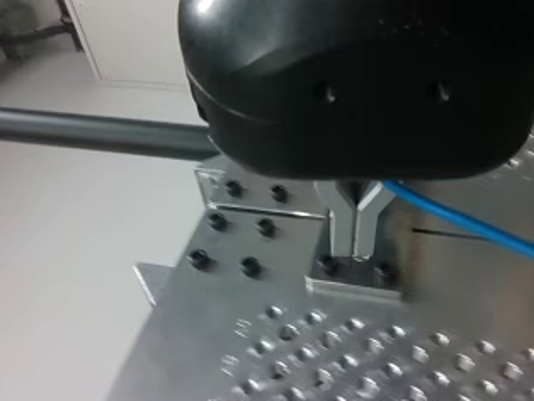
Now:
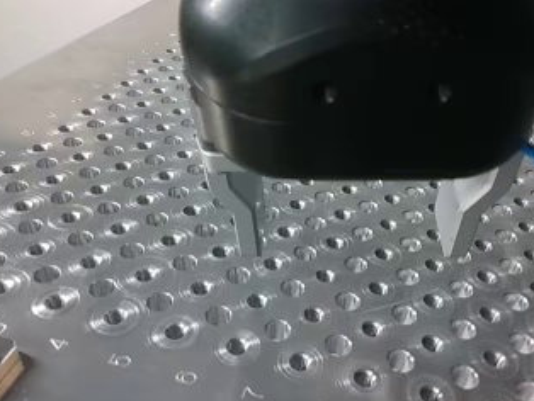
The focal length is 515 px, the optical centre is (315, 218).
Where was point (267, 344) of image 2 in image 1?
[525, 160]
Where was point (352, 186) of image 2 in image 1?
out of view
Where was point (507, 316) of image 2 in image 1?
out of view
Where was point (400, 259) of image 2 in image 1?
out of view
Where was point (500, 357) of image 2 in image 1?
out of view
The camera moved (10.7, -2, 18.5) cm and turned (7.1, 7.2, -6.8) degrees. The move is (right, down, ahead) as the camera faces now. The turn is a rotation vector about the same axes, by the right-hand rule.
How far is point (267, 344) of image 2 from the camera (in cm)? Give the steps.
In image 1: (525, 160)
Lens distortion: small
With the camera's turn undone = (525, 160) rotated by (-7.1, -7.2, 6.8) degrees = (454, 245)
Parallax in x = 454 − 267 = 187 px
Pixels from centre = 454 − 315 = 139 px
Depth = (focal length × move right − pixels from centre × move ahead) ÷ parallax = (515 × 10.7 − 139 × 18.5) ÷ 187 = (5510.5 − 2571.5) ÷ 187 = 2939 ÷ 187 = 15.7 cm
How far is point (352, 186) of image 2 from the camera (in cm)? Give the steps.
In image 1: out of view, so can't triangulate
Depth ≈ 23.9 cm
